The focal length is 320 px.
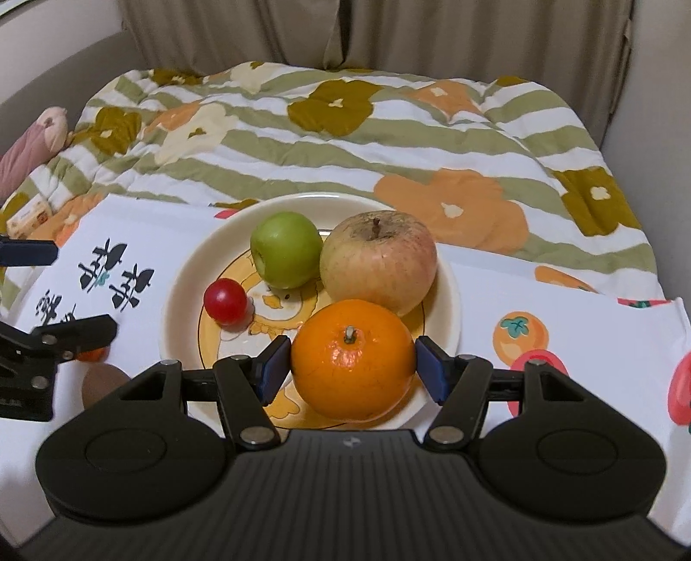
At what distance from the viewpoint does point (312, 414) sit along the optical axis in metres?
0.18

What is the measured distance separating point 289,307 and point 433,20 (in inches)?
44.56

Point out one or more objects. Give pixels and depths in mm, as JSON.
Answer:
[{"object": "large pale red apple", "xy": [379, 262], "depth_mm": 175}, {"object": "small red fruit", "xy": [226, 300], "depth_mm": 203}, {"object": "small orange fruit", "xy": [93, 354], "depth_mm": 197}, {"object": "green apple", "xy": [285, 249], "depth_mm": 204}, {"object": "cream plate", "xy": [181, 281], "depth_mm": 213}]

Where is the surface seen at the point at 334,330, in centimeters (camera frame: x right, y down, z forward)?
(-0.6, 2.6, 12.8)

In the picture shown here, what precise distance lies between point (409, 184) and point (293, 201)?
0.38 m

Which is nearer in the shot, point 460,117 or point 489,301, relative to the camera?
point 489,301

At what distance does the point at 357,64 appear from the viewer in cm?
100.6

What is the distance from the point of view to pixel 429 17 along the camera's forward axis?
843 millimetres

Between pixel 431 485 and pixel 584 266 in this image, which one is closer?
pixel 431 485

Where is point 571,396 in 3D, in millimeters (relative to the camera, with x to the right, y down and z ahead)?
(58, 34, 65)

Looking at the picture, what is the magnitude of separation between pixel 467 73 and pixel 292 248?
113.9 cm

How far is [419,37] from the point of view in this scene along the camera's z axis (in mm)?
915

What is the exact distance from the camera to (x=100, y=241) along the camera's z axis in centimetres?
29.3

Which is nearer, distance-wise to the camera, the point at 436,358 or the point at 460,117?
the point at 436,358

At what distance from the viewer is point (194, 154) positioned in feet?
2.35

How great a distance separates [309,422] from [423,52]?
120.8 cm

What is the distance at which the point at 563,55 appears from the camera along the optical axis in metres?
0.78

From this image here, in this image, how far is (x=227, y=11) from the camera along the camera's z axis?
917 mm
